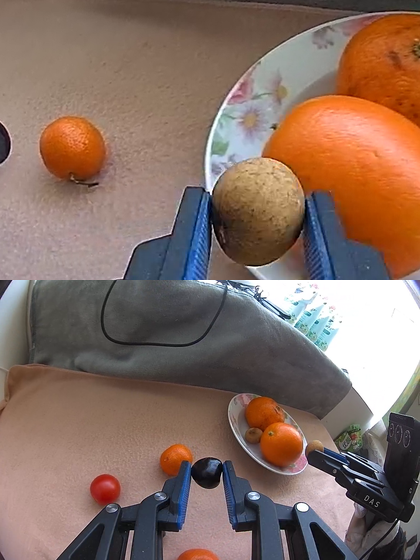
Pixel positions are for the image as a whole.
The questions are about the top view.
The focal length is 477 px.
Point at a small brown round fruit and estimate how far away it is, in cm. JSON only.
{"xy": [258, 210], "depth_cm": 11.0}
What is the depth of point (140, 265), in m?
0.091
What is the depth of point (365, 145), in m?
0.152
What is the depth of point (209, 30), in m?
0.328
